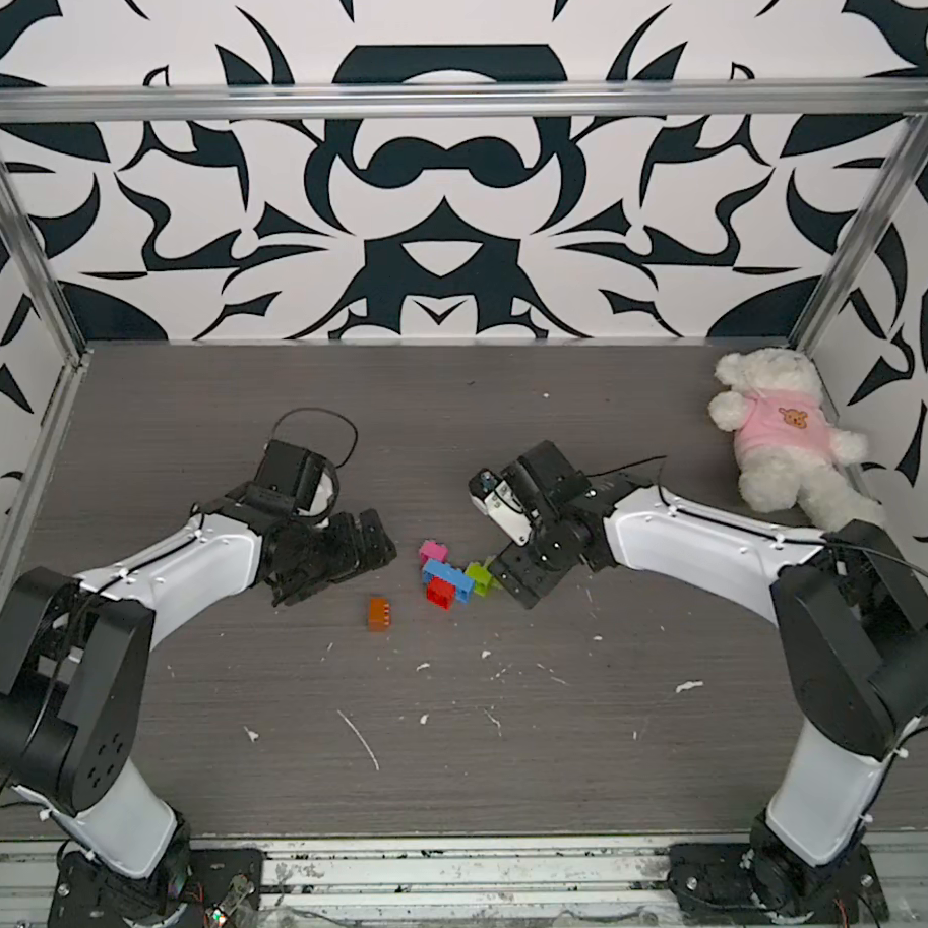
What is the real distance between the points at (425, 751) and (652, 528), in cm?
39.7
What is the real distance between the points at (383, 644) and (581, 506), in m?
0.352
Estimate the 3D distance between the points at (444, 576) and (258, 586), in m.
0.324
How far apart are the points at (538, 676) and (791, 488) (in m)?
0.380
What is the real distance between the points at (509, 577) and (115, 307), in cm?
75.1
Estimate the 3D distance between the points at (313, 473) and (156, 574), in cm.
25.0
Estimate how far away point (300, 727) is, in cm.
85.7
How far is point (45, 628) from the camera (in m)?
0.510
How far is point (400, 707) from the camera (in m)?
0.870
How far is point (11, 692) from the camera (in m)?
0.477
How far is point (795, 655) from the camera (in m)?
0.507
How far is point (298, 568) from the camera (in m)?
0.790
